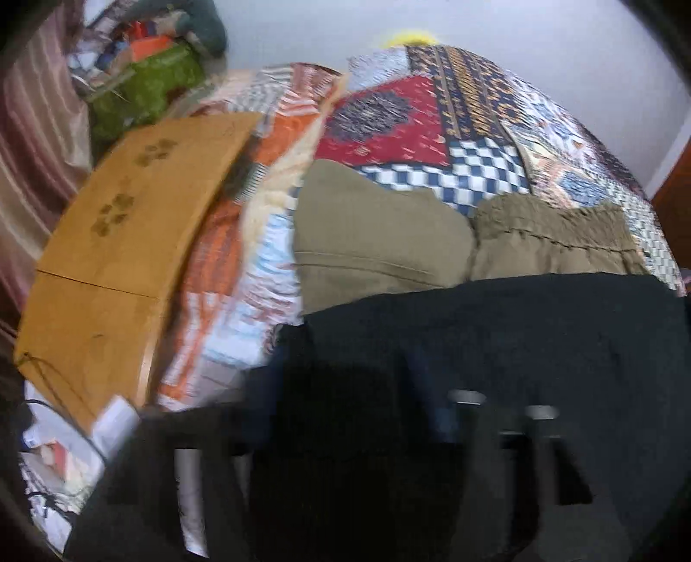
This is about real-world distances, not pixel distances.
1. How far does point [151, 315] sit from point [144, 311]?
11 mm.
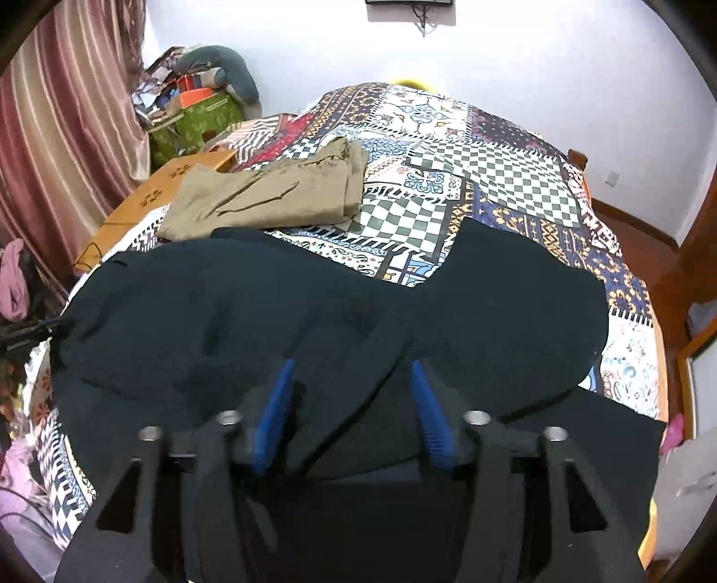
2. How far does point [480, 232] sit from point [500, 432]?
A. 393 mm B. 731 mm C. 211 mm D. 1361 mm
C
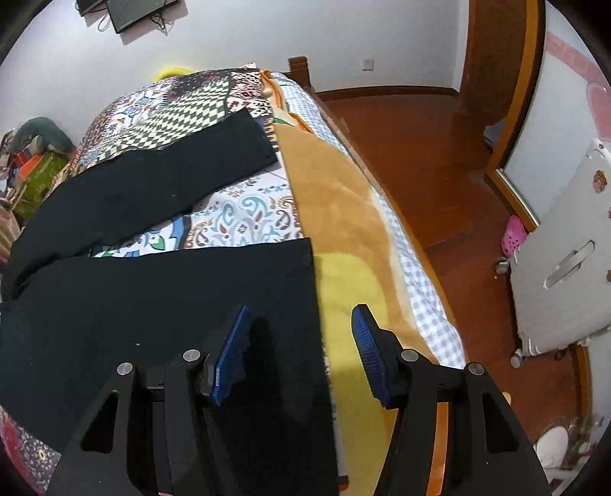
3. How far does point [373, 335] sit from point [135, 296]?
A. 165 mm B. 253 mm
A
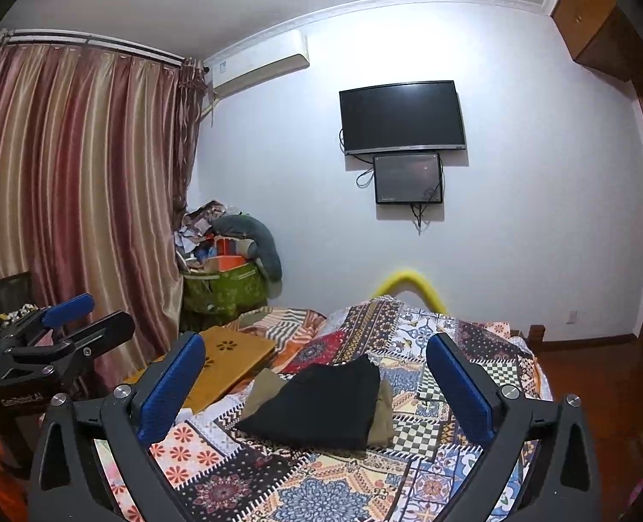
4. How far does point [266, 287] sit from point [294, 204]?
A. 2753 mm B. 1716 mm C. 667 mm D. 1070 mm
C
